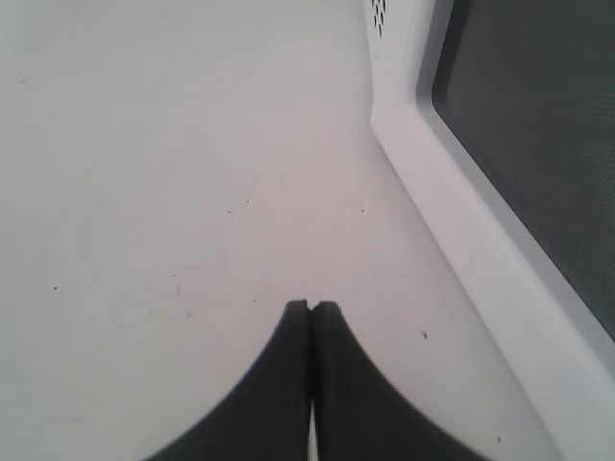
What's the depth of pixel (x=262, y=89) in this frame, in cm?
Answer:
43.7 centimeters
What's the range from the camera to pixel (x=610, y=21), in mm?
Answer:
164 millimeters
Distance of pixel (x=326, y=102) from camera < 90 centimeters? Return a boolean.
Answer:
True
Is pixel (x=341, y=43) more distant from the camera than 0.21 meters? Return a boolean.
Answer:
True
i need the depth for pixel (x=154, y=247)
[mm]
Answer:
297 millimeters
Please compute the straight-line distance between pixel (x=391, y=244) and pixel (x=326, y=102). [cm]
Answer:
17.3 centimeters
